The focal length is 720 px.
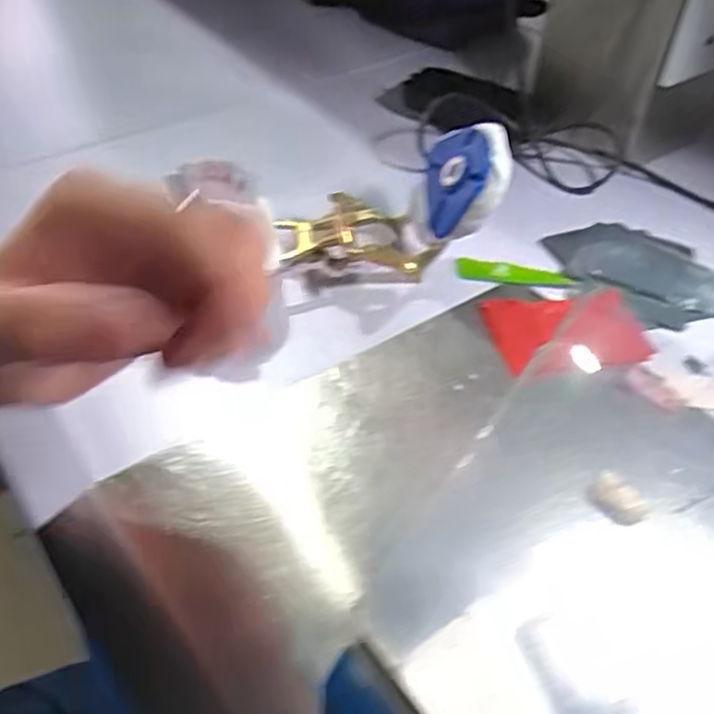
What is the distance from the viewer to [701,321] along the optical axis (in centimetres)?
41.1

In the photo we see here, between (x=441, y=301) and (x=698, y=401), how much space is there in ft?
0.479

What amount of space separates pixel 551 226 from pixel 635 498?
0.710ft

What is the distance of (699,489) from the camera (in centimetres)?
32.6

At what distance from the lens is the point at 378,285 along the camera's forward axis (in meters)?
0.425

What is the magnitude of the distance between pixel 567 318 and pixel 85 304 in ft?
0.911

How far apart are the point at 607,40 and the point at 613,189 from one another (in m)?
0.117

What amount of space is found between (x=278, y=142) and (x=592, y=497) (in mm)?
486

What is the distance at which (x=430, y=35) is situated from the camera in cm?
64.0

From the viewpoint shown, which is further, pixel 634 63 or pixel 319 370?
pixel 634 63

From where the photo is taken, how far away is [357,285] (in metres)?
0.424

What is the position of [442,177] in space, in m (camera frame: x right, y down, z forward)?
(0.049, -0.103, 0.415)

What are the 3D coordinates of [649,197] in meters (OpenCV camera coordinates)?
(0.203, -0.111, 0.502)

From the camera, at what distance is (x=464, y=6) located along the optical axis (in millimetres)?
614

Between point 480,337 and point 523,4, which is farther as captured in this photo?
point 523,4

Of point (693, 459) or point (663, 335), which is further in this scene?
point (663, 335)

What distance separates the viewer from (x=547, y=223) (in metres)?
0.475

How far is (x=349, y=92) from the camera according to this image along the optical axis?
621 mm

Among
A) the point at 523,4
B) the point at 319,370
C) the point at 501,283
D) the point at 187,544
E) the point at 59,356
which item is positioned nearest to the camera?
the point at 59,356

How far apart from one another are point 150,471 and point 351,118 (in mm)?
419

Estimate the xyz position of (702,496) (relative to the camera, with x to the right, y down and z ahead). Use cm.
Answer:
(15.6, 6.3, 32.3)

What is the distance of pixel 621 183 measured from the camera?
20.02 inches

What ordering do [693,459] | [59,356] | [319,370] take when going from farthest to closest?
[319,370] → [693,459] → [59,356]
